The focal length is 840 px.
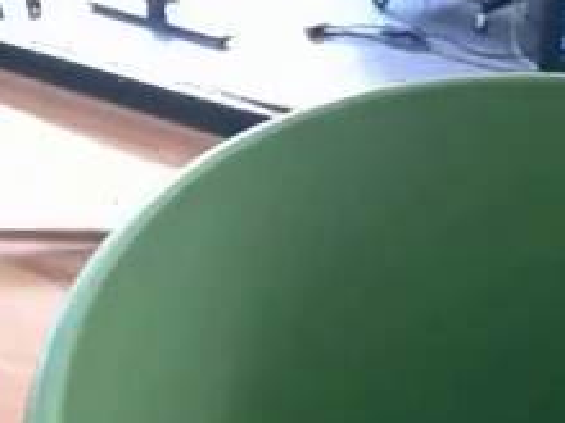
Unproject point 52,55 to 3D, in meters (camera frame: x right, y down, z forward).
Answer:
(-0.126, -0.087, 0.525)

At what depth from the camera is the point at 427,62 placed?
3015mm

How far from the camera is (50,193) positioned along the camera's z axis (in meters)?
0.403

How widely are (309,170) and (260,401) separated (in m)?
0.028

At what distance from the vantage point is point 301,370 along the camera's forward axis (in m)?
0.103

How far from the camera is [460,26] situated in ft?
11.025

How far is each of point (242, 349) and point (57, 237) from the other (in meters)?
0.281

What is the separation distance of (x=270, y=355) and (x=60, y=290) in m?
0.245

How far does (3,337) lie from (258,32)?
3.044m

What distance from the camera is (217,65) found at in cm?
297.5

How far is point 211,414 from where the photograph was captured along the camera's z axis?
0.303 feet

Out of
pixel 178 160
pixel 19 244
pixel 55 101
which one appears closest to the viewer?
pixel 19 244

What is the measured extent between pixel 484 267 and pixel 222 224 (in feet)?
0.118

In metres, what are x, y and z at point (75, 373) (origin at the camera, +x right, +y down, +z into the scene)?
(-0.016, 0.013, 0.070)

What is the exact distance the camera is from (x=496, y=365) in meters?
0.110

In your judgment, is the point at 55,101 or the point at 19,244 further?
the point at 55,101

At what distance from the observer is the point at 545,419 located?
0.111 m

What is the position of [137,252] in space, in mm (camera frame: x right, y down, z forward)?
(-13, 4, 80)

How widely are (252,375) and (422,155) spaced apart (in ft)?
0.109

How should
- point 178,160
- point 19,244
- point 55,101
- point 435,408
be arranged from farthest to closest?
point 55,101, point 178,160, point 19,244, point 435,408

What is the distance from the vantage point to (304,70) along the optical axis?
2.942 m

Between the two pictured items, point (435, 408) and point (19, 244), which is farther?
point (19, 244)
